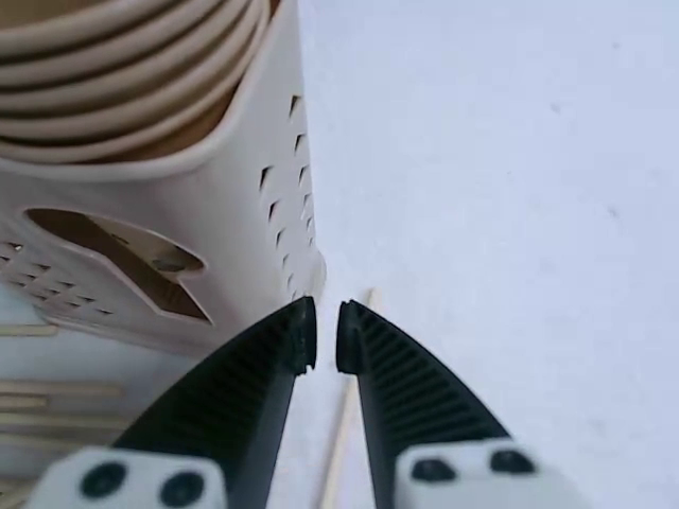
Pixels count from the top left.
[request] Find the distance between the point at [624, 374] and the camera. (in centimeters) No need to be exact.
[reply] 23 cm
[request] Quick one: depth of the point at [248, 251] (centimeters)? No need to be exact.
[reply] 14 cm
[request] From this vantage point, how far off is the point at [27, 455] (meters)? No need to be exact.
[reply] 0.22 m
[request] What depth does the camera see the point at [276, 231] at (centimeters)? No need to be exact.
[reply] 15 cm
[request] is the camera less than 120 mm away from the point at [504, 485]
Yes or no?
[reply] yes
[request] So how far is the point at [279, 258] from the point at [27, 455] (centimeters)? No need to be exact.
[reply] 16 cm
